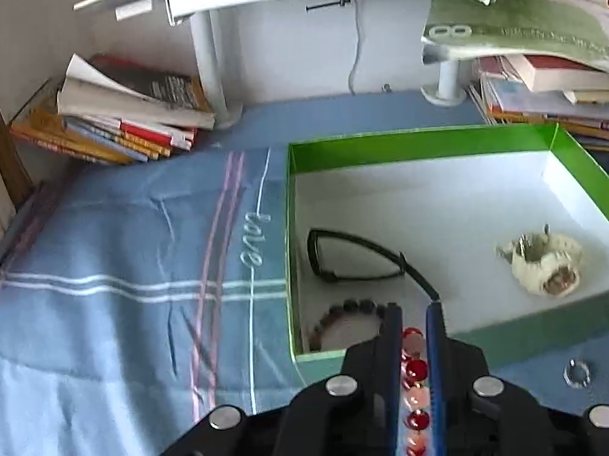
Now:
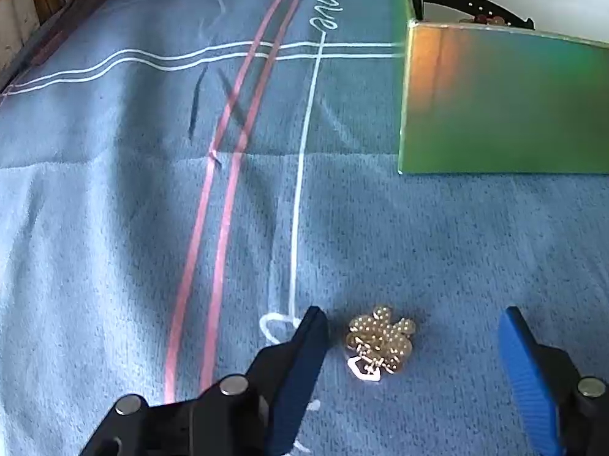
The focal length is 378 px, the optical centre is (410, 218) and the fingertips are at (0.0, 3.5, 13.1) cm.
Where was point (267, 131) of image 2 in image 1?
[227, 372]
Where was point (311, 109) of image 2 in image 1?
[253, 351]
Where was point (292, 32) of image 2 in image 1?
[229, 269]
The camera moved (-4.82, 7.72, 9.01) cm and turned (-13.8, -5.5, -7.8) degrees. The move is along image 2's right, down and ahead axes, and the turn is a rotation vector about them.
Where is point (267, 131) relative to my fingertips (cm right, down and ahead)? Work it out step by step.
Same point in image 1: (227, 372)
Lens distortion: too large to triangulate
Depth by eye ≈ 17.5 cm
Right of the camera ≈ -7.1 cm
Down from the camera ≈ -4.3 cm
From the fingertips = (right, down, depth) - fingertips = (-7.1, -4.3, 17.5) - (0.0, 3.5, 13.1) = (-7.1, -7.8, 4.4) cm
Is that point where the fingertips would close? no
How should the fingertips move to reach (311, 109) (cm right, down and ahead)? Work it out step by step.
Same point in image 1: (253, 351)
Lens distortion: too large to triangulate
Depth by eye ≈ 18.5 cm
Right of the camera ≈ -5.1 cm
Down from the camera ≈ -5.6 cm
From the fingertips = (right, down, depth) - fingertips = (-5.1, -5.6, 18.5) - (0.0, 3.5, 13.1) = (-5.1, -9.1, 5.4) cm
Is that point where the fingertips would close? no
